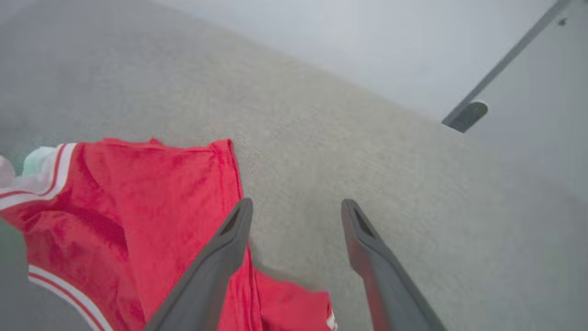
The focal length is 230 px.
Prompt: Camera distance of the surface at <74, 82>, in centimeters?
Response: Close to 30 cm.

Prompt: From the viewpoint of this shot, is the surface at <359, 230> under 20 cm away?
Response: yes

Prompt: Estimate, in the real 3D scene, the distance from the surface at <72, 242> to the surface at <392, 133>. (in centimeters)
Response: Close to 38 cm.

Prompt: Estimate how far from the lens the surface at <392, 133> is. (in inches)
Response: About 11 in.

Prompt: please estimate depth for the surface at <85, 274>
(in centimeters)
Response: Maybe 22 cm.

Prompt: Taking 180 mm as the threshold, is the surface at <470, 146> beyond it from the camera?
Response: yes

